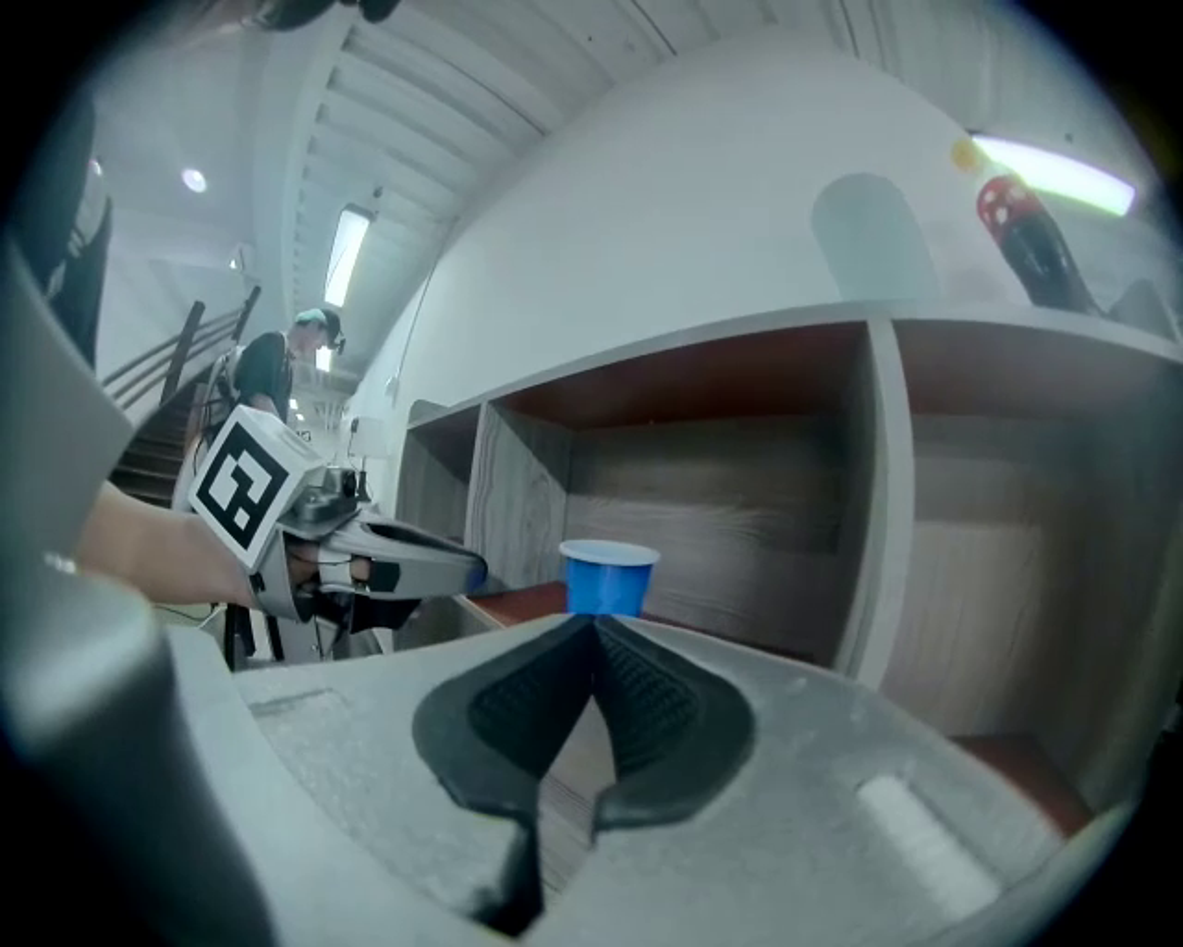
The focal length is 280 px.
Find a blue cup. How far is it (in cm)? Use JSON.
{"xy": [607, 578], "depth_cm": 17.6}
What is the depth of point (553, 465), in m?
0.35
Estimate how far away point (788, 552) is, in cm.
20.1
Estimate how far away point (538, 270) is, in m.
0.52
